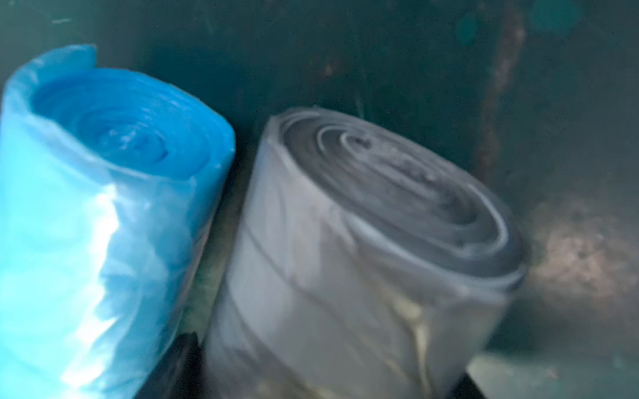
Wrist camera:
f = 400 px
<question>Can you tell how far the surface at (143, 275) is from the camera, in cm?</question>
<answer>8cm</answer>
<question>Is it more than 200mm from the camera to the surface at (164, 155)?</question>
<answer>no</answer>
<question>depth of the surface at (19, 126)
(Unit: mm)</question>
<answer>62mm</answer>
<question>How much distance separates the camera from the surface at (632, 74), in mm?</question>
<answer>74mm</answer>
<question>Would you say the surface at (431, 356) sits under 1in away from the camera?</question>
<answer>no</answer>
